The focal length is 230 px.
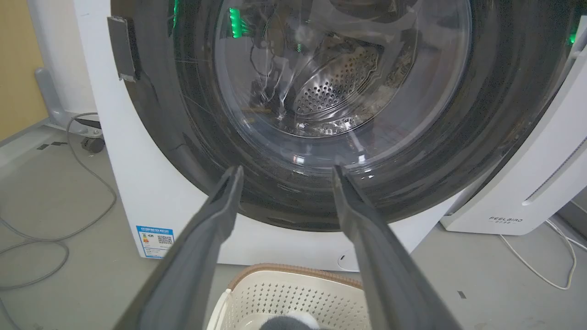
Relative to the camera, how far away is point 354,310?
40.9 centimetres

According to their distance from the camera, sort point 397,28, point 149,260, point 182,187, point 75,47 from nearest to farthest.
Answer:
1. point 397,28
2. point 182,187
3. point 149,260
4. point 75,47

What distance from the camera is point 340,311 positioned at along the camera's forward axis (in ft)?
1.373

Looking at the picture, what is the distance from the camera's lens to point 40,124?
2.379ft

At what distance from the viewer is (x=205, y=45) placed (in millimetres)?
252

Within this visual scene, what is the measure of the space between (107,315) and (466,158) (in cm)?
67.7

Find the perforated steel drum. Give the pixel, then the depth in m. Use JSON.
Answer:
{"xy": [339, 87], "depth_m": 0.339}

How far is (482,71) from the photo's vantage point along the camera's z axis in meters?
0.258

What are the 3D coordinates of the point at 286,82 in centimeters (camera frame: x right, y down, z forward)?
(-0.6, -11.3, 32.8)

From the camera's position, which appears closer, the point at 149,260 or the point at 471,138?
the point at 471,138

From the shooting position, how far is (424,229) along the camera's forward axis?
46.2 cm

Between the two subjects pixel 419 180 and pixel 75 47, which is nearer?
pixel 419 180

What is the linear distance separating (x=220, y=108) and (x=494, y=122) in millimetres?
355

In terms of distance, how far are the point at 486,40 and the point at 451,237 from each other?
0.733m

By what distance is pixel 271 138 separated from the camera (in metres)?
0.354

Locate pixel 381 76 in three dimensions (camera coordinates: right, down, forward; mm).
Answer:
(136, -124, 329)

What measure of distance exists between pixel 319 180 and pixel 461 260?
65.9 centimetres

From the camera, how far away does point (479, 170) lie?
1.023 feet

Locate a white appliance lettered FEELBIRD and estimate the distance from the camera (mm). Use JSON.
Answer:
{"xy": [518, 183], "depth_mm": 611}
